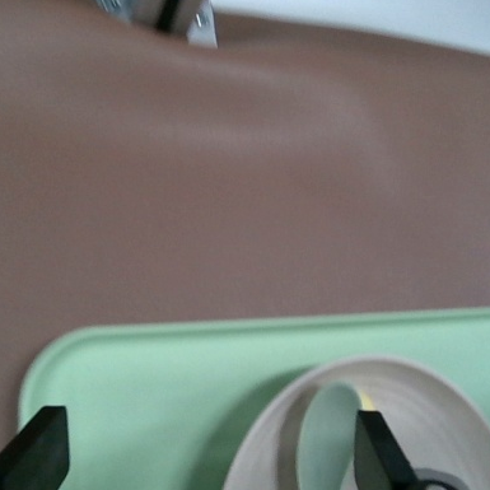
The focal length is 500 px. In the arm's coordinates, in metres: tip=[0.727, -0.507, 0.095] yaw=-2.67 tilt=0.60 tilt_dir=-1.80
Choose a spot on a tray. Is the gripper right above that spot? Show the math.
Tray: at (164, 399)
Spot straight below the gripper: (153, 438)
Gap right in the image ≈ 0.005 m
Gap up in the image ≈ 0.018 m
Image right, in the arm's axes = (cos(yaw), sin(yaw)) = (cos(-2.67), sin(-2.67)) = (-0.891, -0.454)
Image up, in the arm's axes = (-sin(yaw), cos(yaw)) = (0.454, -0.891)
Move = gap right · image right + gap up · image up = 0.005 · (-0.891, -0.454) + 0.018 · (0.454, -0.891) = (0.004, -0.018) m
New position = tip + move = (0.727, -0.507) + (0.004, -0.018) = (0.731, -0.525) m
Distance to move = √(0.004² + (-0.018)²) = 0.018 m
Lined up (within 0.02 m)? 0.018 < 0.02, so yes
